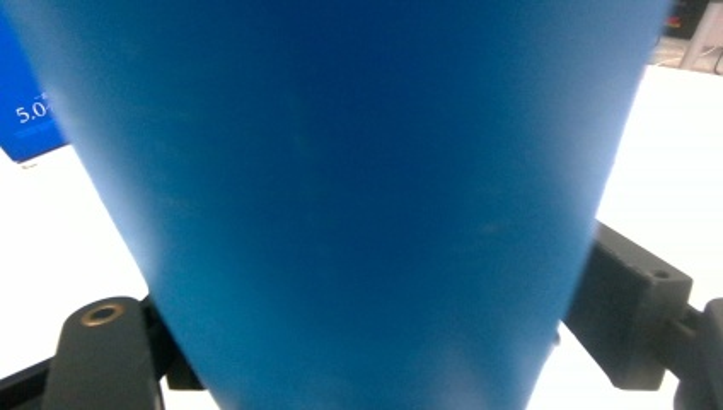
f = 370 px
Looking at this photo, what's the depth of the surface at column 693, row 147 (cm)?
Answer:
The camera is 21.3cm from the surface at column 693, row 147.
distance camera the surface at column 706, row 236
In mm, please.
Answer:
It's 164mm away.
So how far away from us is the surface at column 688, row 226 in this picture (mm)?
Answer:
Depth: 169mm.
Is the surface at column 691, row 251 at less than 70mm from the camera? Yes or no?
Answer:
no
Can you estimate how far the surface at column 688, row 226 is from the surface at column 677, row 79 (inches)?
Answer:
7.3in or so.
